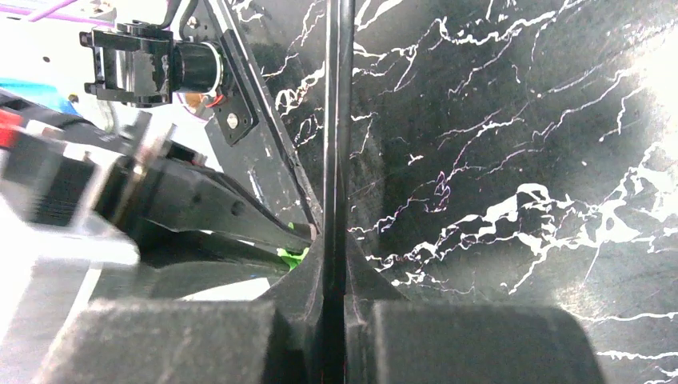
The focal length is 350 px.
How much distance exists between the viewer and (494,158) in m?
0.265

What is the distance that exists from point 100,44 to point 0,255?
34.4cm

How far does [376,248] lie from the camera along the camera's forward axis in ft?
1.168

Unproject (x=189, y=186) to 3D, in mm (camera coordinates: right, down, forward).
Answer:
(-56, -4, 130)

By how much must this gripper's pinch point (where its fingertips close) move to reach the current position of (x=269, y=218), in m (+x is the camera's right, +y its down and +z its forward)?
(-0.030, -0.006, 0.038)

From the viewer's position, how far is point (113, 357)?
0.102ft

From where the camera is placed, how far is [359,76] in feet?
1.072

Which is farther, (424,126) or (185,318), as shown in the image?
(424,126)

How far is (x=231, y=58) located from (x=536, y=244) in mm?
399

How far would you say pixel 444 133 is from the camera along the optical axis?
0.940 feet

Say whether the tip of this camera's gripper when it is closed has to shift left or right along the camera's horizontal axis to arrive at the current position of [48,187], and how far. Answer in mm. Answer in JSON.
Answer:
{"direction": "left", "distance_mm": 60}

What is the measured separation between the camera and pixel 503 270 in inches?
10.94

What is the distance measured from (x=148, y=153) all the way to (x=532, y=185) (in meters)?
0.246

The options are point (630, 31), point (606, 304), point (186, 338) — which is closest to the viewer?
point (186, 338)

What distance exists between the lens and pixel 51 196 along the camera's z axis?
0.262ft

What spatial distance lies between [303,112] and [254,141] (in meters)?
0.099

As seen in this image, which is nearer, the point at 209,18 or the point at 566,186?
the point at 566,186

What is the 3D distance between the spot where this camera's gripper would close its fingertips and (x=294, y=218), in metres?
0.285

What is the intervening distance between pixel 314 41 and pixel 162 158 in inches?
10.53

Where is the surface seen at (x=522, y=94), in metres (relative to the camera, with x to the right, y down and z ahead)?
(0.130, -0.072, 0.244)

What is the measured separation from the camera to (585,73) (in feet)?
0.720

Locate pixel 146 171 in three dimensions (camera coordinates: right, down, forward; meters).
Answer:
(-0.070, -0.009, 0.125)

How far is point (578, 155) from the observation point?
231mm

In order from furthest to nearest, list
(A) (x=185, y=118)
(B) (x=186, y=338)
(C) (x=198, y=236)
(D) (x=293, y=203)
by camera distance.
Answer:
1. (A) (x=185, y=118)
2. (D) (x=293, y=203)
3. (C) (x=198, y=236)
4. (B) (x=186, y=338)

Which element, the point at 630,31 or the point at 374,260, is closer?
the point at 630,31

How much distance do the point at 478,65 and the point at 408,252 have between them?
0.569ft

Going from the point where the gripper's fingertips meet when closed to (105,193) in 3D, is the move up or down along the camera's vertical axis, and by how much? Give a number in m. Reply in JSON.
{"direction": "up", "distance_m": 0.018}
